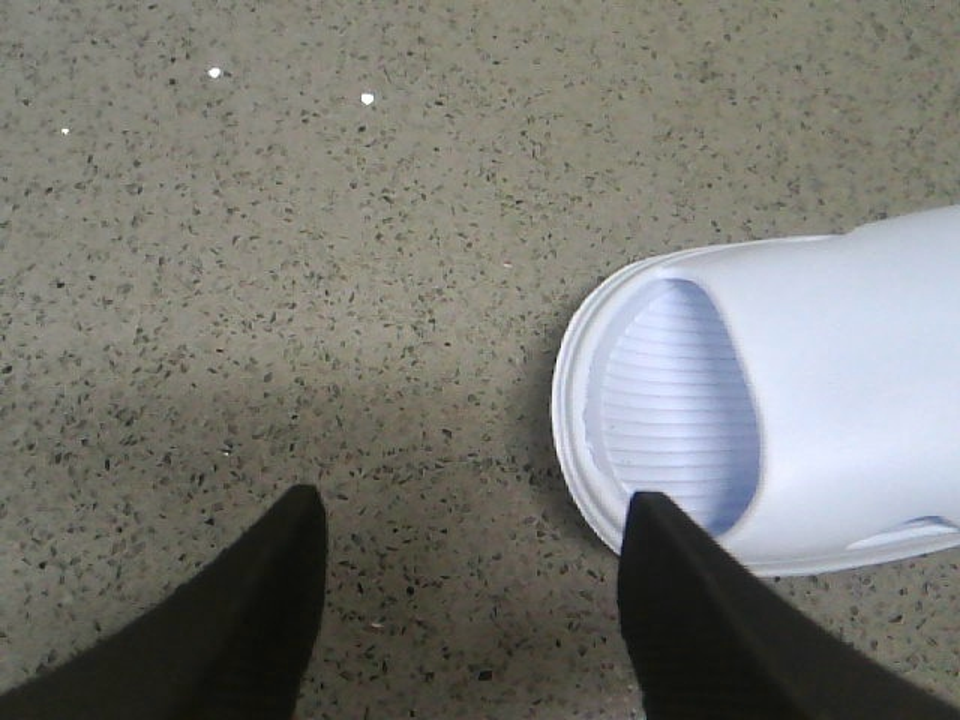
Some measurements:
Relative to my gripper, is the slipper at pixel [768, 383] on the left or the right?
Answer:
right
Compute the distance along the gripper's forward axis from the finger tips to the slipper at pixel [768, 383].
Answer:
0.074 m
